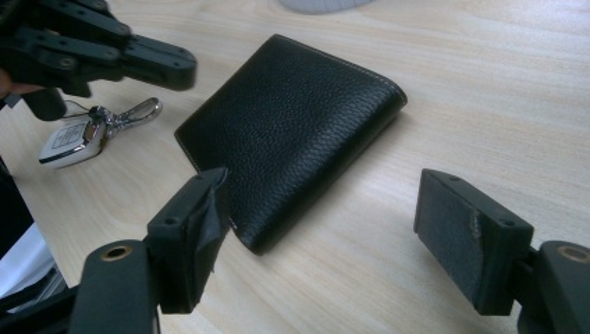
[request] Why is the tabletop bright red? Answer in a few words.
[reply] It's pale wood-coloured, not red.
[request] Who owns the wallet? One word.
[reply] Unknown
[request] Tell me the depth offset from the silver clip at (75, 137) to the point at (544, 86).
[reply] -123 mm.
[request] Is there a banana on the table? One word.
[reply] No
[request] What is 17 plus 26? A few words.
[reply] It equals 43.
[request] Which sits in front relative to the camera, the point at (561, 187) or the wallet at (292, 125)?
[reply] The point at (561, 187).
